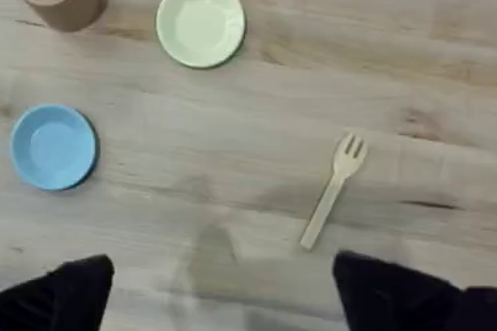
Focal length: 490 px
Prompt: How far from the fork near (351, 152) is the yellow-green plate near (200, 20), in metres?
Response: Approx. 0.183 metres.

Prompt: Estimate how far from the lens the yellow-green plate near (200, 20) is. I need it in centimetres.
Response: Approx. 44.6 centimetres.

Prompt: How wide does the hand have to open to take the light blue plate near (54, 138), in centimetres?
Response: Approx. 7.8 centimetres.

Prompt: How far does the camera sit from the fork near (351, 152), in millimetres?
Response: Approx. 448 millimetres.

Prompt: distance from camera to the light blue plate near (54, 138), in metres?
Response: Approx. 0.454 metres.

